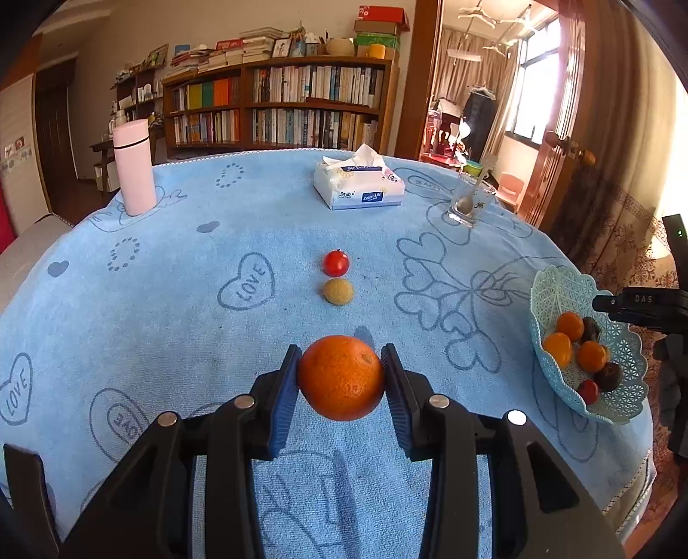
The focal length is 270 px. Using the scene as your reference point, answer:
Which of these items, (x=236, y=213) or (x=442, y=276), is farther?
(x=236, y=213)

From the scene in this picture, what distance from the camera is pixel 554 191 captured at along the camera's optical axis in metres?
0.57

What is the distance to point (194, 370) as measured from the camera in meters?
0.18

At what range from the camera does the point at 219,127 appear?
1.37 metres

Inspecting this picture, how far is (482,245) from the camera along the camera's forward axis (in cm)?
35.7

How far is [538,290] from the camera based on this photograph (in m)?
0.24

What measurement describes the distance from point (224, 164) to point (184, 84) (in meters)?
1.62

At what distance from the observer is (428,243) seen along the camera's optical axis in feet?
1.11

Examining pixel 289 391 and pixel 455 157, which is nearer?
pixel 289 391

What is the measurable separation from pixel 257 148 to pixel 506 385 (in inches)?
62.82

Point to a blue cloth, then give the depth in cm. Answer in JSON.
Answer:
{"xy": [172, 344], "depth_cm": 19.2}

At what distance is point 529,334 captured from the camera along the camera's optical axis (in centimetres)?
24.1

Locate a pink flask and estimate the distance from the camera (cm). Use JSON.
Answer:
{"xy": [134, 168], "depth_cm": 29.1}

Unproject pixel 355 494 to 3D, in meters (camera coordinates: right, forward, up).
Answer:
(0.009, 0.130, -0.135)

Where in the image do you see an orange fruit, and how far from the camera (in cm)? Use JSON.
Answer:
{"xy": [342, 377], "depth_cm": 9.5}

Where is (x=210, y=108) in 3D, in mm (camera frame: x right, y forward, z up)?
(-839, 1273, 1129)

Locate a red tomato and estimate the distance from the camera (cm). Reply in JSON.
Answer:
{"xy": [336, 262], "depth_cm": 26.9}

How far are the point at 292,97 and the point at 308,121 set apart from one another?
0.561 ft

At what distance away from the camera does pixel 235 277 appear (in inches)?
10.23

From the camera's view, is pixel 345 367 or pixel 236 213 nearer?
pixel 345 367

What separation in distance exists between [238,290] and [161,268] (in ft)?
0.34
